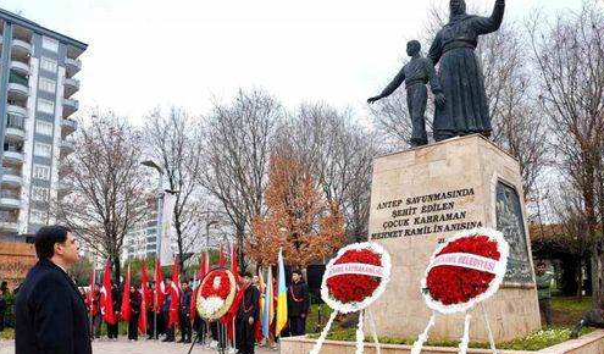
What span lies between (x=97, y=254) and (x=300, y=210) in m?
11.1

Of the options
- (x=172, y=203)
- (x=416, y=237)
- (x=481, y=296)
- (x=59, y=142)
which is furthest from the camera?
(x=59, y=142)

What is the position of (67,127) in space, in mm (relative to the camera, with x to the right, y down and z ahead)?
(-26589, -5599, 60454)

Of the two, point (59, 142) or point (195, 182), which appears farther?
point (59, 142)

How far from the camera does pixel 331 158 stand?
102 feet

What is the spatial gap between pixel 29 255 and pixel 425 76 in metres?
45.7

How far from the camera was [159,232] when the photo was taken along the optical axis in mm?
23144

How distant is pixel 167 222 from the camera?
1983 centimetres

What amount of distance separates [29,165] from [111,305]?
44372 millimetres

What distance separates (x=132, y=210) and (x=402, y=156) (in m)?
19.8

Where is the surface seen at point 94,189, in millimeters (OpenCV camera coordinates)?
(-10305, 641, 26377)

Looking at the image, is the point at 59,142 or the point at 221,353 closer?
the point at 221,353

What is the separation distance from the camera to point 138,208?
2801 centimetres

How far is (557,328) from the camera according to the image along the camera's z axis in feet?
35.1

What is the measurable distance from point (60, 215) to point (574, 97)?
24204 millimetres

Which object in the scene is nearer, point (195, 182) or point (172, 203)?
point (172, 203)

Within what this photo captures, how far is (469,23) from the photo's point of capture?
10.8 meters

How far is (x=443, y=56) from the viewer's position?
11.1 m

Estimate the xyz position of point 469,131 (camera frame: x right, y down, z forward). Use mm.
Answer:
(3333, -911, 10504)

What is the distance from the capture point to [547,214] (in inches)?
1006

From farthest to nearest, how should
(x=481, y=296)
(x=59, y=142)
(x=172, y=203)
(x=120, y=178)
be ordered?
(x=59, y=142), (x=120, y=178), (x=172, y=203), (x=481, y=296)

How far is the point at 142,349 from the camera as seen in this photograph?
1473 cm

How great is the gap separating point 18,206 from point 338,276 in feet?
175
